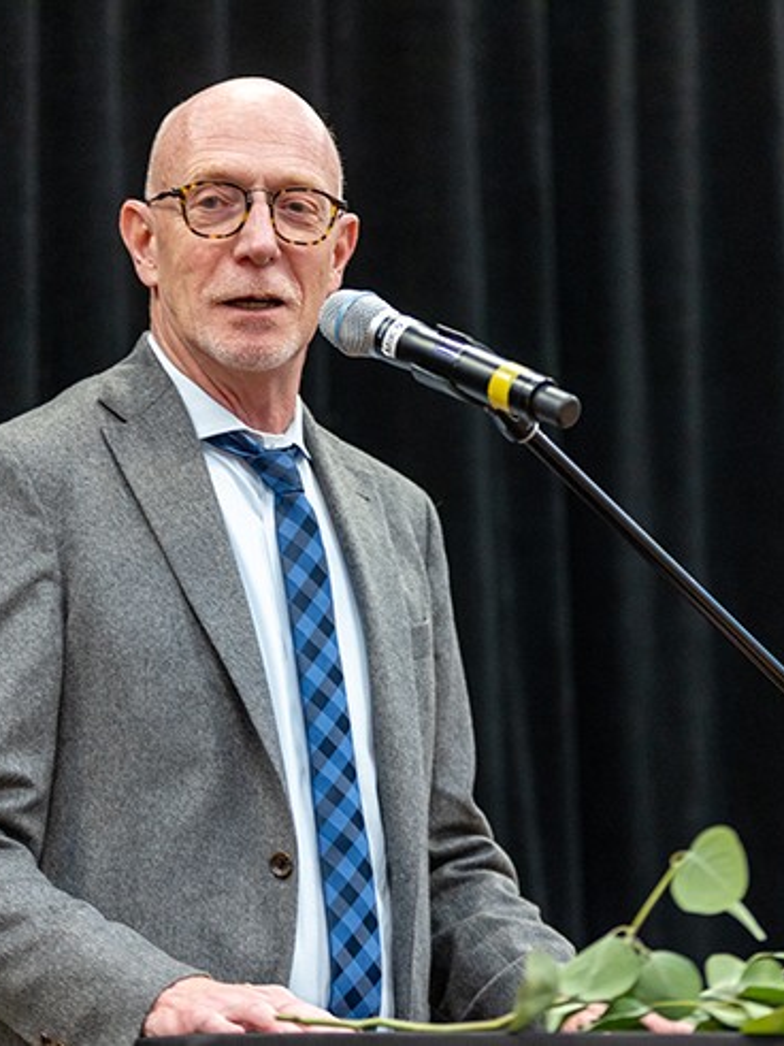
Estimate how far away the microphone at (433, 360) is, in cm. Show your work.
Opposite edges: (322, 307), (575, 425)
Physical size across the line of sight ≈ 18.3 cm
Size in pixels = sqrt((575 - 322)^2 + (425 - 307)^2) = 279 px
Focal length ≈ 5640 px
Depth = focal length * physical size / size in pixels = 5640 * 18.3 / 279 = 369.9 cm
